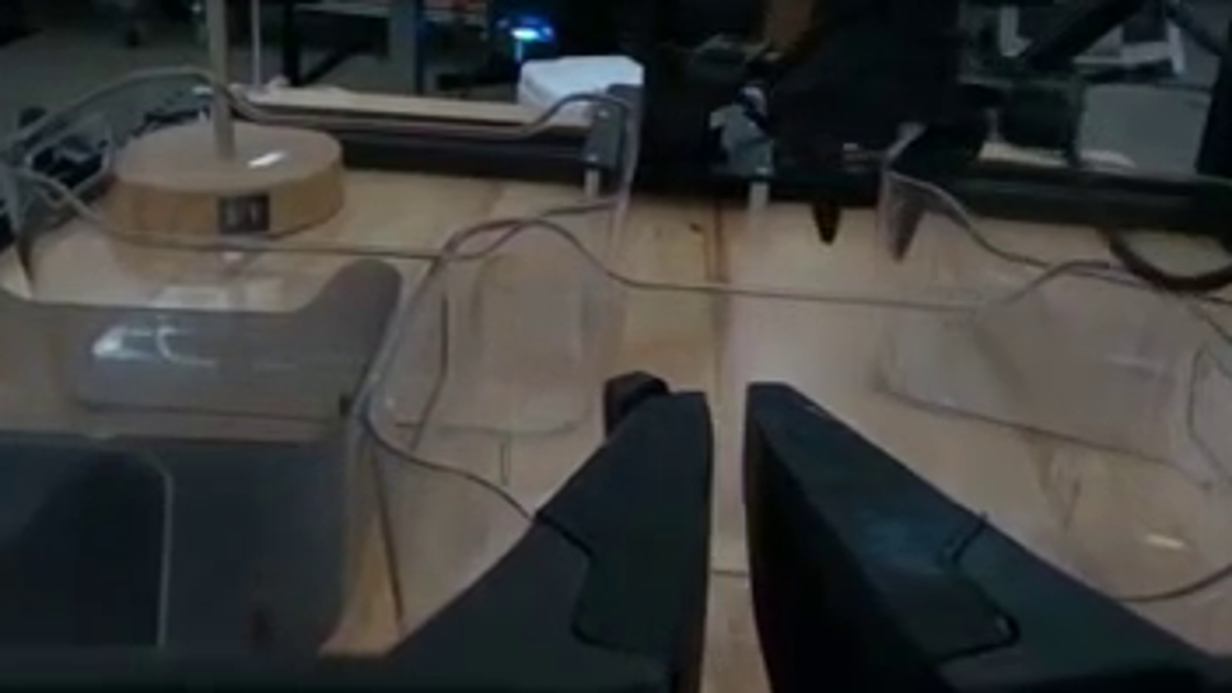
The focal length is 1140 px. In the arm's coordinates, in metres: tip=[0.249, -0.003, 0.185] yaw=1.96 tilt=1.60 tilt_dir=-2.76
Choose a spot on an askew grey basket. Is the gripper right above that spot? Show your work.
Askew grey basket: pixel (5, 470)
Going straight down, the gripper lands: below the image
Error right in the image ≈ -0.180 m
Error up in the image ≈ 0.181 m
Image right, in the arm's axes = (cos(yaw), sin(yaw)) = (cos(1.96), sin(1.96)) = (-0.379, 0.925)
Image up, in the arm's axes = (-sin(yaw), cos(yaw)) = (-0.925, -0.379)
Move = error right × image right + error up × image up = -0.180 × (-0.379, 0.925) + 0.181 × (-0.925, -0.379) = (-0.099, -0.235) m
New position = tip + move = (0.249, -0.003) + (-0.099, -0.235) = (0.150, -0.238) m
Distance to move = √((-0.099)² + (-0.235)²) = 0.255 m
Lined up (within 0.02 m)? 0.255 ≥ 0.02, so no
